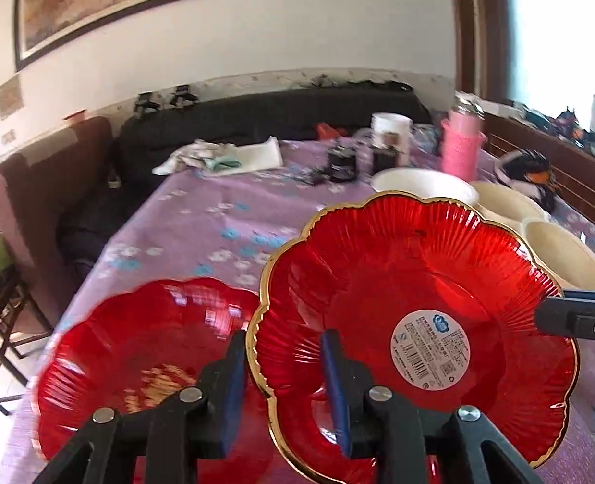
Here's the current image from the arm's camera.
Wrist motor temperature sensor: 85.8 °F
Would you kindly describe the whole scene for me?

Dark gripper fingers are in front of two shiny red scalloped dishes, one of which is tilted up to show a round label. Behind them is a table with a purple cloth, holding bowls, a pink bottle and other small items. A dark sofa stands against the far wall, with a framed picture partly visible above.

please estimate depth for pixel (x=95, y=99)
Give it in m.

1.438m.

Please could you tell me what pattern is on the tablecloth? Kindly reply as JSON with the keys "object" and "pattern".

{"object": "tablecloth", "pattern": "floral"}

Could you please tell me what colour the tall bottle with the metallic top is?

The tall bottle is pink.

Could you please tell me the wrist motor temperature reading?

85.8 °F

